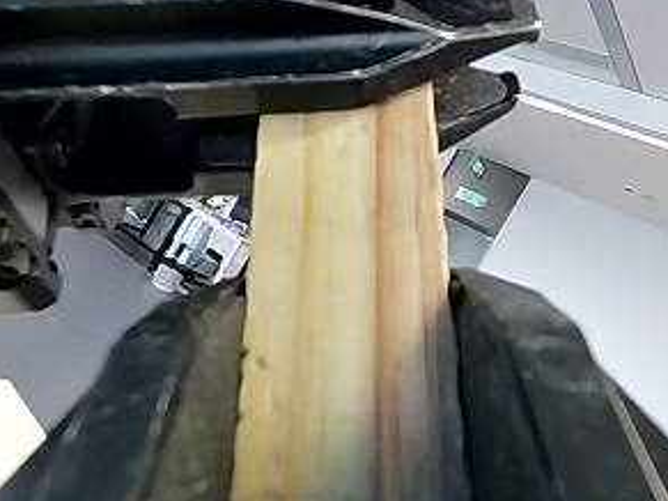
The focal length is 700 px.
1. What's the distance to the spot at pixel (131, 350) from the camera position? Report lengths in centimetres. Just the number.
7.7
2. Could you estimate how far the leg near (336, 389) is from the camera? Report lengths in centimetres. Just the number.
8.9
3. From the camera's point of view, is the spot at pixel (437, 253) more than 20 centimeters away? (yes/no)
No.
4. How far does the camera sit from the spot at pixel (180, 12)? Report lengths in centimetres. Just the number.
10.1
